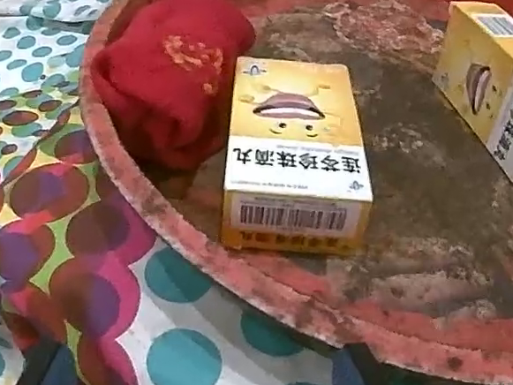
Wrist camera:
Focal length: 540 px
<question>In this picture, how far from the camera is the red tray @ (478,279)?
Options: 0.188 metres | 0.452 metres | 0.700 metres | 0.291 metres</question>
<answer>0.188 metres</answer>
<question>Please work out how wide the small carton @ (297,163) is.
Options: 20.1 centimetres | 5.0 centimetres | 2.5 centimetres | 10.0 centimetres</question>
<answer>5.0 centimetres</answer>
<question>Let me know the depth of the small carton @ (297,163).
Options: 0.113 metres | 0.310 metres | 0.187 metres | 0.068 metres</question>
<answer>0.187 metres</answer>
